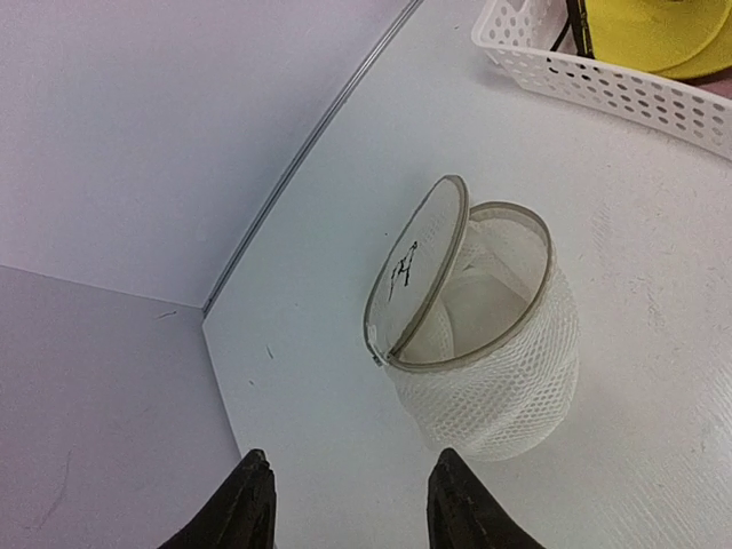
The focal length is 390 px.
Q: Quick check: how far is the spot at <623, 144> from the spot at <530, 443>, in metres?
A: Looks like 0.247m.
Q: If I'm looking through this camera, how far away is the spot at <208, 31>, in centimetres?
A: Maybe 42.6cm.
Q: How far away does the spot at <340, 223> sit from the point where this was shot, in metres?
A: Maybe 0.471m.
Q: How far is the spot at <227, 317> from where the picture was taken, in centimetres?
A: 62.8cm from the camera.
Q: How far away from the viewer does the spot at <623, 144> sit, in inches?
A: Approximately 10.0in.
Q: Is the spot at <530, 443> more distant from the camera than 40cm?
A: no
